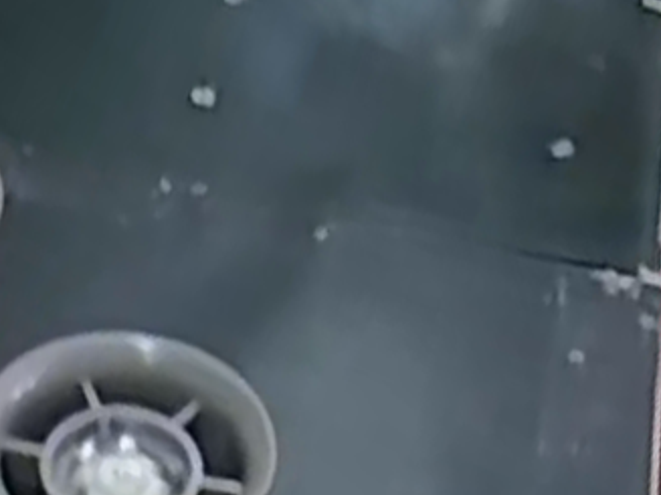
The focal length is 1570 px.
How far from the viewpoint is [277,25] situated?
50.3 cm

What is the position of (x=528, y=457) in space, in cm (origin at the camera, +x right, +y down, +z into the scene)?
(4.7, 5.0, 37.8)

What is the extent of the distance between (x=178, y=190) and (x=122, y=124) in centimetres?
3.2

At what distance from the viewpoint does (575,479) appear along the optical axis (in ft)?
1.219

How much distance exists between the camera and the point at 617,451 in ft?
1.239

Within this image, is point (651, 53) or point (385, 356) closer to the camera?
point (385, 356)

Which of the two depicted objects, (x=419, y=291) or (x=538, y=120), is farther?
(x=538, y=120)

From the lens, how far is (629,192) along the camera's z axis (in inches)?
18.23

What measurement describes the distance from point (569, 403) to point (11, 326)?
144 mm

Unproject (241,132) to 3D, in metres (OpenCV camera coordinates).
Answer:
(-0.026, -0.034, 0.465)

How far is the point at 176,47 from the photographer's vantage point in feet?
1.604

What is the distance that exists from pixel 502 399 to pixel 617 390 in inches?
1.09

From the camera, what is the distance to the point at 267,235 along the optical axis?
434 millimetres

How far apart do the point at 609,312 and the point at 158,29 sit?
0.559 feet

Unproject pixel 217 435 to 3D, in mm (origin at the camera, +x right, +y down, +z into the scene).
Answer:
(-22, 37, 310)

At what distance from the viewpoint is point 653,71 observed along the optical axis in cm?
51.8

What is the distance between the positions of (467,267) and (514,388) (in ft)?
0.152

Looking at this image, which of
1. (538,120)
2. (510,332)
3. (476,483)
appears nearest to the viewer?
(476,483)

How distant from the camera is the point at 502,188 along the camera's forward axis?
46.1cm

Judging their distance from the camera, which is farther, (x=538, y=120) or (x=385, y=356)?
(x=538, y=120)

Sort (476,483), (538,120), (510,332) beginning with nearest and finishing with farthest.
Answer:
(476,483) < (510,332) < (538,120)

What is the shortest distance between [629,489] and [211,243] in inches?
5.04

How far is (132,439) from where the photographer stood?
1.013ft
